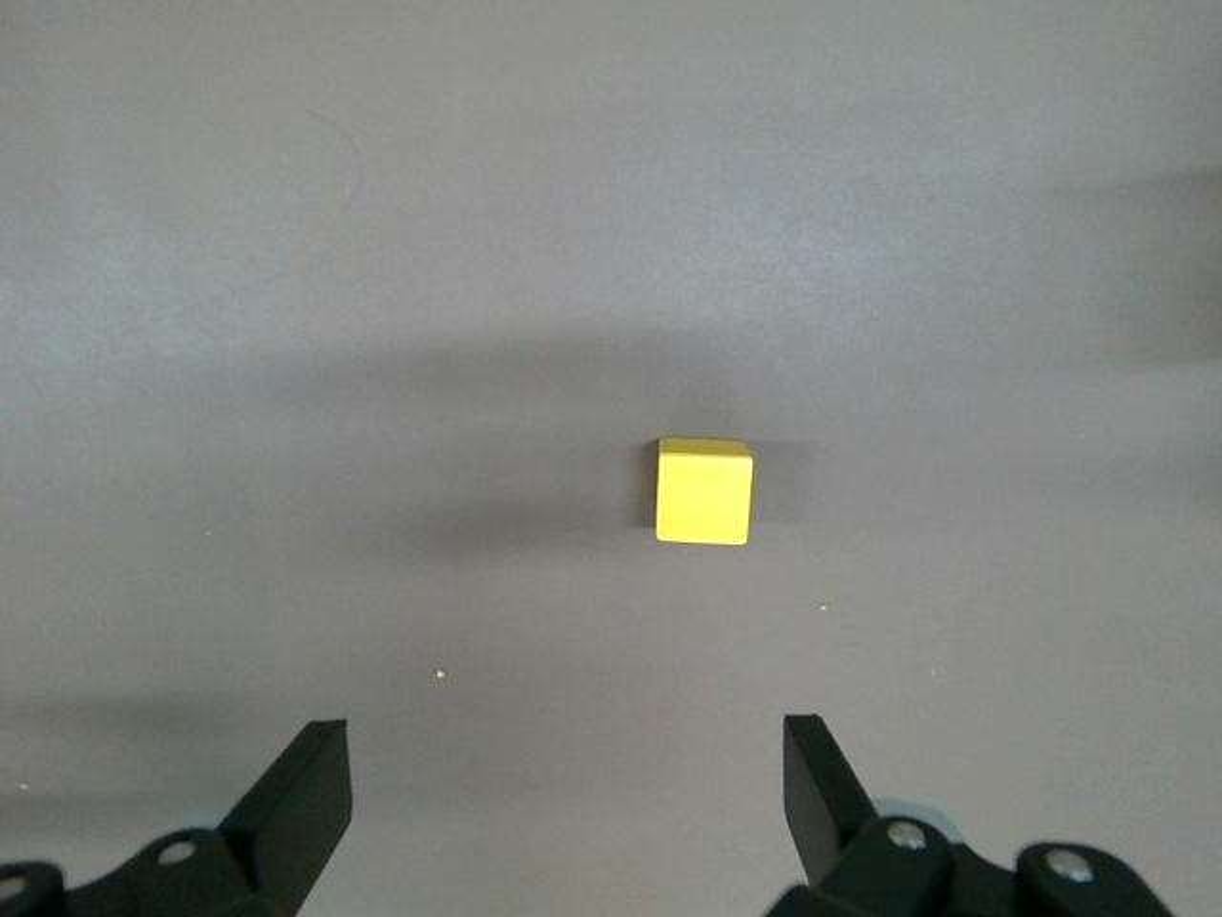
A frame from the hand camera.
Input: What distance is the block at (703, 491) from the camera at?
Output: About 40 centimetres
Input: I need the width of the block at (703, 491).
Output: About 5 centimetres
